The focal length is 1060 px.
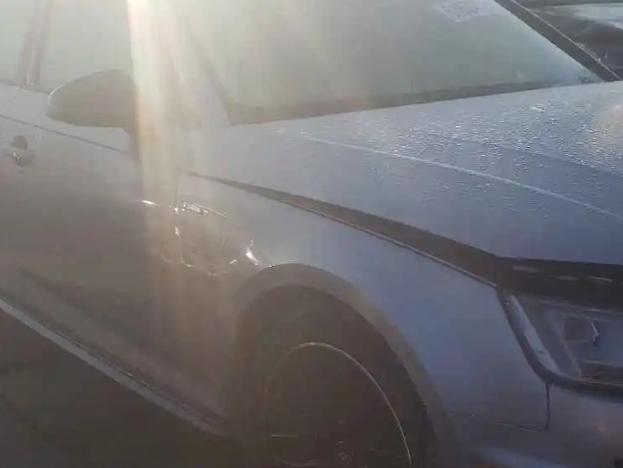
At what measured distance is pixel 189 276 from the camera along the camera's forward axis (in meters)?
2.80

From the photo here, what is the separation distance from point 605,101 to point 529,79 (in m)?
0.43

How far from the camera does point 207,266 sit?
8.88 feet

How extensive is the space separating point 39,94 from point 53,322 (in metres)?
0.77

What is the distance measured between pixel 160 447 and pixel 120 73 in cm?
128

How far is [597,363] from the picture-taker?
1.87m

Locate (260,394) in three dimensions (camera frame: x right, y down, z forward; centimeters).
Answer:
(-12, 39, 258)

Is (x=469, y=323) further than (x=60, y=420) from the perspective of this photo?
No

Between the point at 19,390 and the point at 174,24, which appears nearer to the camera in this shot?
the point at 174,24

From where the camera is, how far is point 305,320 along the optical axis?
94.2 inches

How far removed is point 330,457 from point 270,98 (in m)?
1.02

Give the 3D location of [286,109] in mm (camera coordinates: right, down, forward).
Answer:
(-62, -329, 2883)

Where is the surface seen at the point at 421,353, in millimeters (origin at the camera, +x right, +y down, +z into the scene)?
(214, 234, 2063)

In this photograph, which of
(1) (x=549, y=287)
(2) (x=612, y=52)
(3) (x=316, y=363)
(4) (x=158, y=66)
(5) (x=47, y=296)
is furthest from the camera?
(2) (x=612, y=52)

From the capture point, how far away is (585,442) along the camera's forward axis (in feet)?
6.05

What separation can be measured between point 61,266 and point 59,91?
2.36 feet

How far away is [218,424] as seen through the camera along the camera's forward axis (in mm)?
2884

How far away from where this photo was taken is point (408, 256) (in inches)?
83.9

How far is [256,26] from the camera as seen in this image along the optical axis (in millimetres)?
3184

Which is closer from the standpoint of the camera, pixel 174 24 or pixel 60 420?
pixel 174 24

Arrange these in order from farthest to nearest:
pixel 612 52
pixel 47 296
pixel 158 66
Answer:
pixel 612 52, pixel 47 296, pixel 158 66

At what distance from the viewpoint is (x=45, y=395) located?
13.7 ft

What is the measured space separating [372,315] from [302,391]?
379mm
